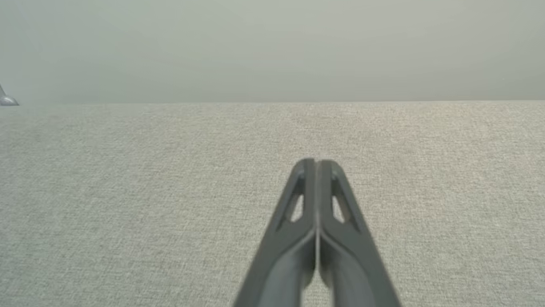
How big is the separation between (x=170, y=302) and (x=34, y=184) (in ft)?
0.640

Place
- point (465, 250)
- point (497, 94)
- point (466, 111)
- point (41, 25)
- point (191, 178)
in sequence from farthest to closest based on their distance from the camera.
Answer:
point (41, 25)
point (497, 94)
point (466, 111)
point (191, 178)
point (465, 250)

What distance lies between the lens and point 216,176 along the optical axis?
33.7 cm

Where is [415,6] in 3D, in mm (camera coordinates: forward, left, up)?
(547, -208, 214)

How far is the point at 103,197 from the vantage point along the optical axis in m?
0.329

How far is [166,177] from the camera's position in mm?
342

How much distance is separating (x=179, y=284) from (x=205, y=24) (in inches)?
19.66

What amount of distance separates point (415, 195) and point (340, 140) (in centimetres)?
9.8

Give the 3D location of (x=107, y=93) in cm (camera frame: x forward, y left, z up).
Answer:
(79.3, 32.4, 11.9)

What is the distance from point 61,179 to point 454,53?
538 millimetres

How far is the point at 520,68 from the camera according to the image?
1.838 ft

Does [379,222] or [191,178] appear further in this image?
[191,178]

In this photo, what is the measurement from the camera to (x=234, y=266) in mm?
257

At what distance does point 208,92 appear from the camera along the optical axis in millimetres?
732

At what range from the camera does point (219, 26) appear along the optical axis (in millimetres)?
648

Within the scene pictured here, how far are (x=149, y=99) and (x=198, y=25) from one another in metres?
0.199

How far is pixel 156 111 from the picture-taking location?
1.548 ft

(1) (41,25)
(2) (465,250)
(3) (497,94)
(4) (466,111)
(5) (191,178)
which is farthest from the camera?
(1) (41,25)

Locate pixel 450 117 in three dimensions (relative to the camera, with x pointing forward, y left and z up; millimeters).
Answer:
(394, -185, 37)

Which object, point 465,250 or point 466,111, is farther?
point 466,111

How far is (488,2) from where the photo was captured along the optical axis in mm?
519

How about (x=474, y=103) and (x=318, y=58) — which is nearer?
(x=474, y=103)

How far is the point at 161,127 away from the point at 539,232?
357mm
